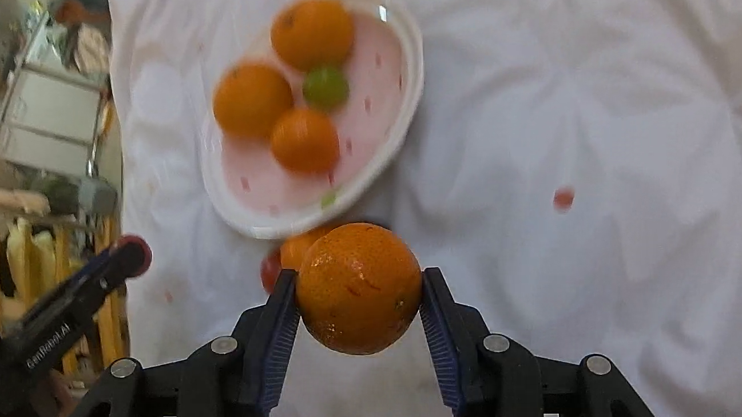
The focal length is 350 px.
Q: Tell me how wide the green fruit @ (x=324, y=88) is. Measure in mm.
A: 31
